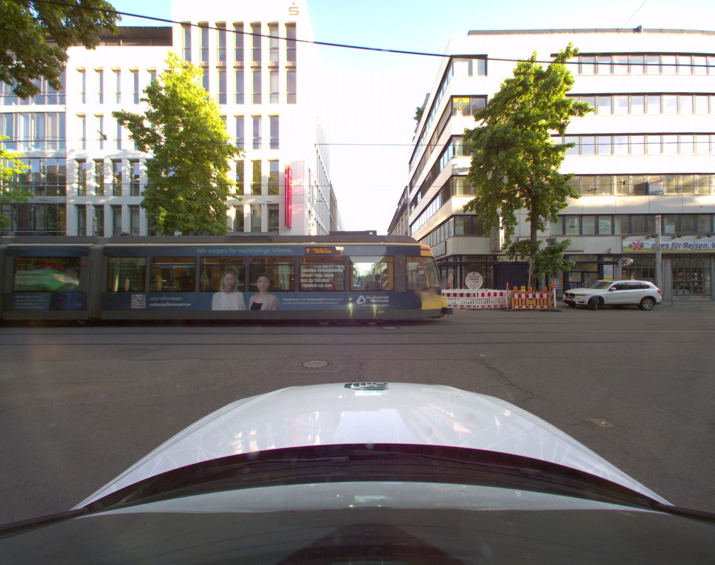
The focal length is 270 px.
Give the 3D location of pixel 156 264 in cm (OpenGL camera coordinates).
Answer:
(-740, 59, -961)

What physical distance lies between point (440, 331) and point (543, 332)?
10.2 ft

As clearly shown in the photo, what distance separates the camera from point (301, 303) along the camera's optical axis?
9.57m

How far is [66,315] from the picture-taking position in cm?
955

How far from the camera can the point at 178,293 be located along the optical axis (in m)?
9.56

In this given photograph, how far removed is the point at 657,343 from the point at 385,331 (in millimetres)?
6881

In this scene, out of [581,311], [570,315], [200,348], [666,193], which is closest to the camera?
[200,348]

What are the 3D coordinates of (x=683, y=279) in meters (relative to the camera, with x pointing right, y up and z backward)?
(25.11, 0.09, -20.94)

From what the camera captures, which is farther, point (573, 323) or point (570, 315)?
point (570, 315)

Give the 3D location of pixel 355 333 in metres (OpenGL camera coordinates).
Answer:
(-0.22, -1.62, -8.39)

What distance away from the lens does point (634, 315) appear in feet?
39.4

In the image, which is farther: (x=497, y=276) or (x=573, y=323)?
(x=497, y=276)

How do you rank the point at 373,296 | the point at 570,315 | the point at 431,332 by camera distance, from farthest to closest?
1. the point at 570,315
2. the point at 373,296
3. the point at 431,332

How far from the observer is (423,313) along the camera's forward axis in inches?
381

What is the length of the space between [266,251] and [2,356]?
6.37m

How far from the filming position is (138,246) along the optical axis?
967 cm

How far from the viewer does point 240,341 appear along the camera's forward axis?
23.6 ft

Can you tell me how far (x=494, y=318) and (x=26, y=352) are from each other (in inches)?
562

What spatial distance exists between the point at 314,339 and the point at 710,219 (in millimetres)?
31743

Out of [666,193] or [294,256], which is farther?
[666,193]

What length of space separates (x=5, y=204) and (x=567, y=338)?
1278 inches

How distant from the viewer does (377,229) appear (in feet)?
32.1

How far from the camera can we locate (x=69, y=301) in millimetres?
9610
